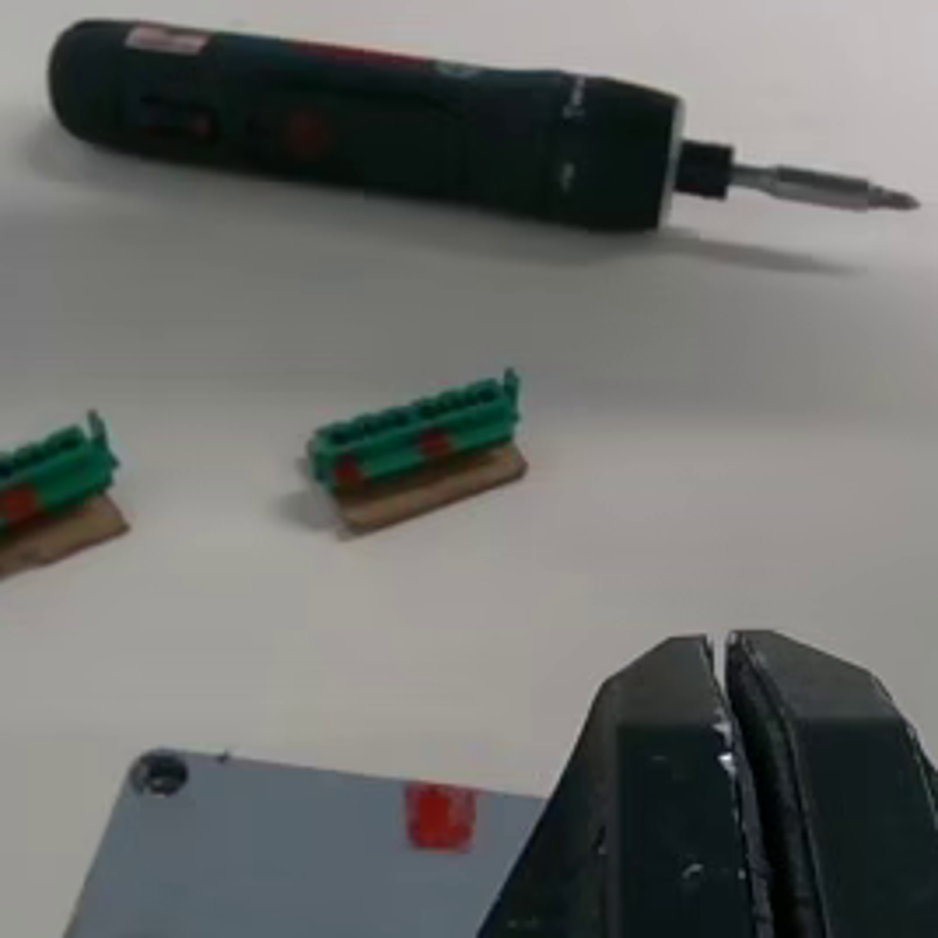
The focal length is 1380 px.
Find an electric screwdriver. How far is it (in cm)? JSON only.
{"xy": [537, 145], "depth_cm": 33.1}
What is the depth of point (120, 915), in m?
0.16
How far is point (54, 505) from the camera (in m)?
0.26
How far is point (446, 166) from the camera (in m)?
0.34
